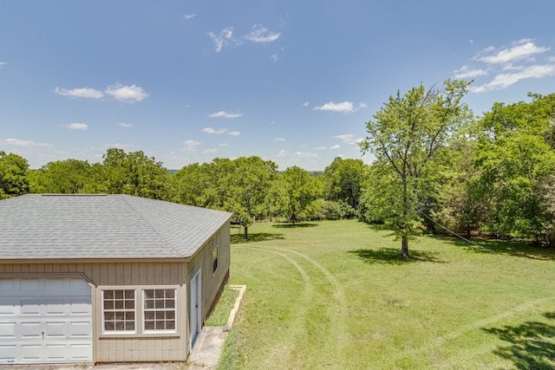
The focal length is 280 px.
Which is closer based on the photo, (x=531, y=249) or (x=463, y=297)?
(x=463, y=297)

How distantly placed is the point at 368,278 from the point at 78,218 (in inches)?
583

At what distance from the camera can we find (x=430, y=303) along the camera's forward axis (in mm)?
12750

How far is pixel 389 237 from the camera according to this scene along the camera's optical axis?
31.3m

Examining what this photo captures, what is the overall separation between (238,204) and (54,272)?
21712 millimetres

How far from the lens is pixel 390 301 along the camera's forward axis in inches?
515

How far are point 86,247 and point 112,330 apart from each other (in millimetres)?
2518

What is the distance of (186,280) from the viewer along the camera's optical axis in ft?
26.9

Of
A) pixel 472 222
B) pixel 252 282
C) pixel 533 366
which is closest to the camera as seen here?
pixel 533 366

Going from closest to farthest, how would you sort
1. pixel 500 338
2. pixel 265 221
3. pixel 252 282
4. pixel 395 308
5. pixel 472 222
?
pixel 500 338 < pixel 395 308 < pixel 252 282 < pixel 472 222 < pixel 265 221

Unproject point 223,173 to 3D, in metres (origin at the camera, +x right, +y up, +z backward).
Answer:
(-6.70, 1.39, -34.84)

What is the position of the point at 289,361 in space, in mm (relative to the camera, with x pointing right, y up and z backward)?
(353, -5333, -8500)

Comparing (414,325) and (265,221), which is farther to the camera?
(265,221)

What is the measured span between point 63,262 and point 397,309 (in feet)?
40.7

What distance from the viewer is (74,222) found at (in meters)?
9.77

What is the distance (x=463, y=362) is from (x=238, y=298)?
27.9 feet

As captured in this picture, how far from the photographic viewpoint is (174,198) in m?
33.5

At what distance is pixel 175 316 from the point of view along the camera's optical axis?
8.15 metres

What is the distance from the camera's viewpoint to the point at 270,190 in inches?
1244

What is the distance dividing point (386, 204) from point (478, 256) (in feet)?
28.3

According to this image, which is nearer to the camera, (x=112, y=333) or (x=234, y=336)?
(x=112, y=333)

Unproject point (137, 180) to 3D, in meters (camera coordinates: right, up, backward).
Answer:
(-14.13, 0.44, -28.44)

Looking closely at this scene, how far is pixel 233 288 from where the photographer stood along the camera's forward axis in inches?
567
